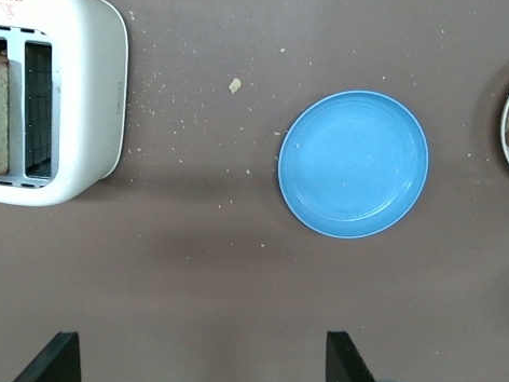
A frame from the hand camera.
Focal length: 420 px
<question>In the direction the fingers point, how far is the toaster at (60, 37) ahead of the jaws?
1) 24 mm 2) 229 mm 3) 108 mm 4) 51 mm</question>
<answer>2</answer>
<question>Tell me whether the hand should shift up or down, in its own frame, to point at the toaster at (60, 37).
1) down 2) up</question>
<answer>2</answer>
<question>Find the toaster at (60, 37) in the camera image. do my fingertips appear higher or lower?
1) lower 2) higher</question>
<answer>1</answer>
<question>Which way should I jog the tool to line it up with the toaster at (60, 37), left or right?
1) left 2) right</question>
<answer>1</answer>
